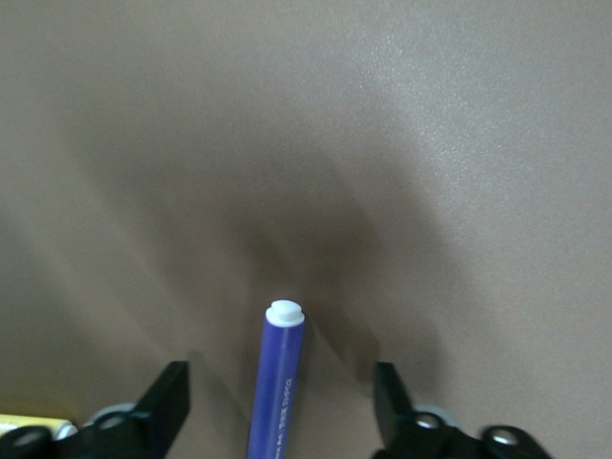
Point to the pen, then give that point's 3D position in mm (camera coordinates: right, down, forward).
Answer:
[279, 381], at (-10, 59, 148)

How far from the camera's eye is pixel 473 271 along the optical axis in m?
0.137

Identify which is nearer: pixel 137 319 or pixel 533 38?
pixel 533 38

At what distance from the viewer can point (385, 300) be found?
14.4cm

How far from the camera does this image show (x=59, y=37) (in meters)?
0.141

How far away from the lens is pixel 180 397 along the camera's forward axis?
0.475 feet

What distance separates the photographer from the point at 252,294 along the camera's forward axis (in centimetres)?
15.1

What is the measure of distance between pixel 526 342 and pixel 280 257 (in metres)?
0.096

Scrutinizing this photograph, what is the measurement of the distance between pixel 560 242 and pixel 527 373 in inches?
2.00

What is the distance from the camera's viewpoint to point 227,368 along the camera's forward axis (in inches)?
6.25

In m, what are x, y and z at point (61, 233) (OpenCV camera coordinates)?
(-0.101, 0.002, 0.157)

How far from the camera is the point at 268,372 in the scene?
148 millimetres

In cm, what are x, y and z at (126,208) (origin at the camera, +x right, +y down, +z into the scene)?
(-7.1, -0.8, 15.1)

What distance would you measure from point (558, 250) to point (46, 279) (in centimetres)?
20.2

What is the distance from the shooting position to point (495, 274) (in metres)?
0.136

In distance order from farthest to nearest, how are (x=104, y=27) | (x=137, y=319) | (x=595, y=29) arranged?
(x=137, y=319) > (x=104, y=27) > (x=595, y=29)

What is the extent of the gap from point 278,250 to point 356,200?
0.114ft

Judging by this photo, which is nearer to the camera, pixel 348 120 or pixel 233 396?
pixel 348 120
